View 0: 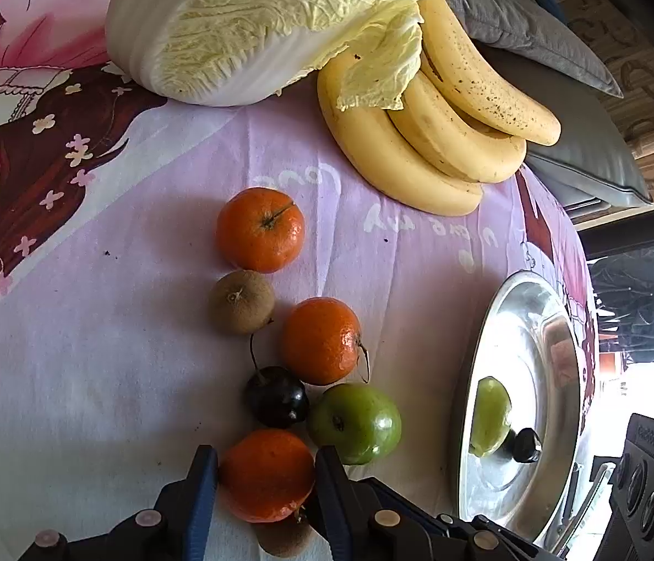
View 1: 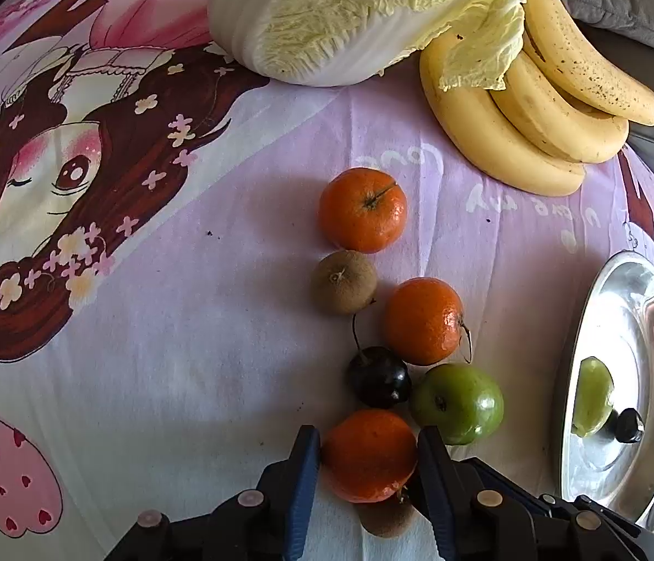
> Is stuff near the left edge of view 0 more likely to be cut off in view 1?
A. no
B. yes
A.
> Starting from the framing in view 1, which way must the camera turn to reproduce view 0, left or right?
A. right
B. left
A.
